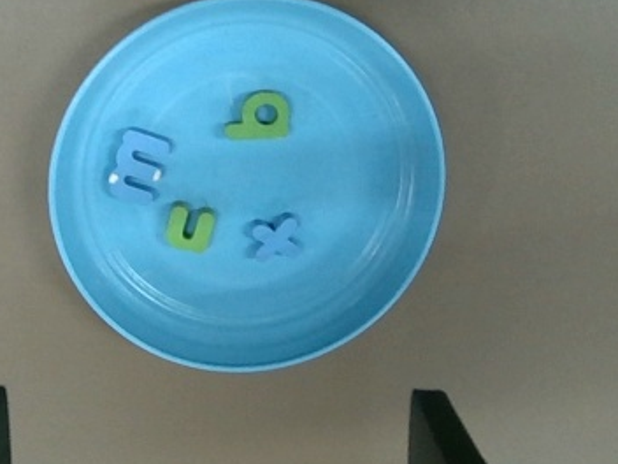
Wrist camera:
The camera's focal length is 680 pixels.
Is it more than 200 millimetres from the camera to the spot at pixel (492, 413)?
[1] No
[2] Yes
2
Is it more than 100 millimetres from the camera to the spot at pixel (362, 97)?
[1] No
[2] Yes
2
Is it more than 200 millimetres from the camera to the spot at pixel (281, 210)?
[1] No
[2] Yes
2
